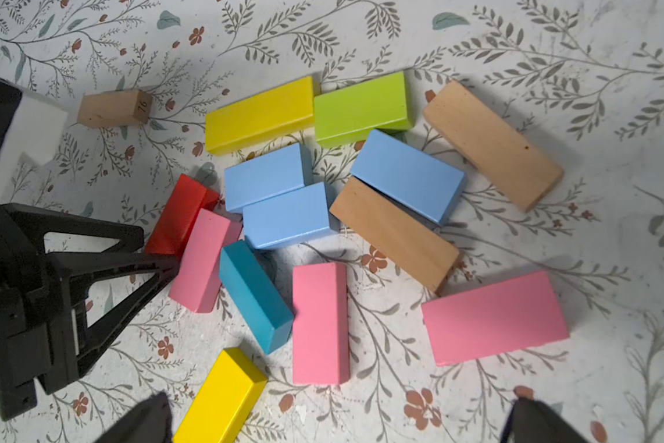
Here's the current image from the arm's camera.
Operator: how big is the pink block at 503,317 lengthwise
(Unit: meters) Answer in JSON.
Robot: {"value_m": 0.060}
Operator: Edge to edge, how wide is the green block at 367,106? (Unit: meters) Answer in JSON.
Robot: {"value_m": 0.033}
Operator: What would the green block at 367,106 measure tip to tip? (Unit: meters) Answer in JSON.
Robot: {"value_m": 0.061}
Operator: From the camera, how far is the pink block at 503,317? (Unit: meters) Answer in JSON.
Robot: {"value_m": 0.182}
